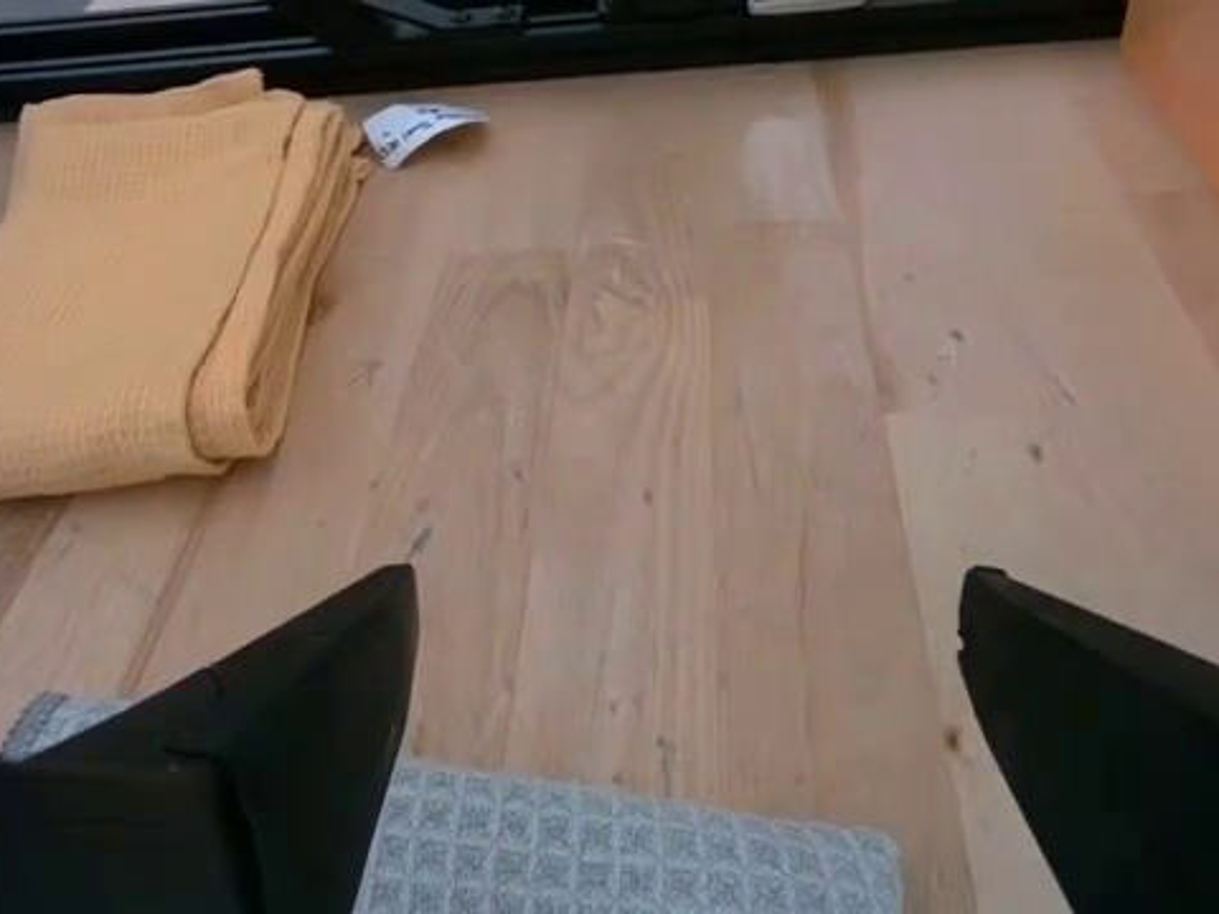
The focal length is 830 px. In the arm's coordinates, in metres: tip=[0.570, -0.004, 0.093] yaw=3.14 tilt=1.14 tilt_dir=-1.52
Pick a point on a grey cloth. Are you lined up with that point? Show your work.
Grey cloth: at (496, 841)
Spot straight below the gripper: (716, 830)
Gap right in the image ≈ -0.038 m
Gap up in the image ≈ -0.009 m
Image right, in the arm's axes = (cos(yaw), sin(yaw)) = (cos(3.14), sin(3.14)) = (-1.000, 0.002)
Image up, in the arm's axes = (-sin(yaw), cos(yaw)) = (-0.002, -1.000)
Move = gap right × image right + gap up × image up = -0.038 × (-1.000, 0.002) + (-0.009) × (-0.002, -1.000) = (0.038, 0.009) m
New position = tip + move = (0.570, -0.004) + (0.038, 0.009) = (0.608, 0.005) m
Distance to move = √(0.038² + 0.009²) = 0.039 m
Lined up (within 0.02 m)? 0.039 ≥ 0.02, so no
